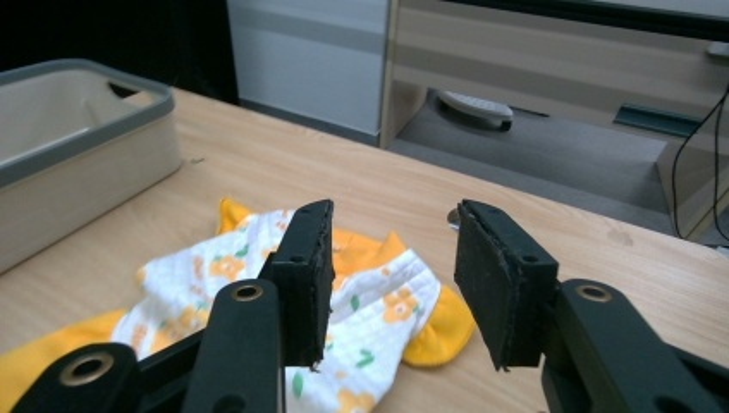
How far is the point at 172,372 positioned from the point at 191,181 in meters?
0.399

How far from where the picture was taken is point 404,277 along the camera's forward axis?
281 mm

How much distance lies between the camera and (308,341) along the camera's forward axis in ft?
0.246

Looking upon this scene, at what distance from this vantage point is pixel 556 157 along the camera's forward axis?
1627 millimetres

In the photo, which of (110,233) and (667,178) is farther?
(667,178)

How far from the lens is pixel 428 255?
0.352 metres

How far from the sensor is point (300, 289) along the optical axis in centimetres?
7.2

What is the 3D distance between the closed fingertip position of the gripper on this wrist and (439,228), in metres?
0.280

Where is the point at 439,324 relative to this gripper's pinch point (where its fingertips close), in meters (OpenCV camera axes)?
(0.047, 0.080, 0.162)

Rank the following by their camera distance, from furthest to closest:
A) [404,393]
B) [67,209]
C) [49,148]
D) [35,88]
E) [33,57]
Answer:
[33,57] > [35,88] > [67,209] > [49,148] > [404,393]

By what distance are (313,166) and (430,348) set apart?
268 millimetres

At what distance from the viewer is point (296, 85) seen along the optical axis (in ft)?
5.257

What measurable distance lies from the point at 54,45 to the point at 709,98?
2063mm

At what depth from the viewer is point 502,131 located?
177.8cm

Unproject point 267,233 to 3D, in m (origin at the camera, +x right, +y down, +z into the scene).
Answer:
(-0.083, 0.023, 0.322)

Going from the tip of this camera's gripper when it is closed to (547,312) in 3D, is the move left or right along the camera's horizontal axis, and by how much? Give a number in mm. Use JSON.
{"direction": "right", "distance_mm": 25}

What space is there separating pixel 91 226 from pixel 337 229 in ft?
0.781

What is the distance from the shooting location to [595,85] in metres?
1.138

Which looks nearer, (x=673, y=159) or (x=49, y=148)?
(x=49, y=148)

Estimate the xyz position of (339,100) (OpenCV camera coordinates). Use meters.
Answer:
(-0.101, -0.438, 1.554)

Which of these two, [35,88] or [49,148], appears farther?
[35,88]

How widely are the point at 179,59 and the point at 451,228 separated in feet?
5.016

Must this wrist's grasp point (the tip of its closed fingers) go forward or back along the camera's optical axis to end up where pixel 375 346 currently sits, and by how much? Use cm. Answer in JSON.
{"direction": "forward", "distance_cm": 13.9}

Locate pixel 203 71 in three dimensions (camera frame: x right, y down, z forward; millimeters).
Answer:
(-695, -585, 1616)

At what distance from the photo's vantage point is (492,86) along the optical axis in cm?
128.3

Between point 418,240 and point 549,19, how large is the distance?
41.50 inches

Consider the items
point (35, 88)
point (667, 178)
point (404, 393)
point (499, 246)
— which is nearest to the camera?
point (499, 246)
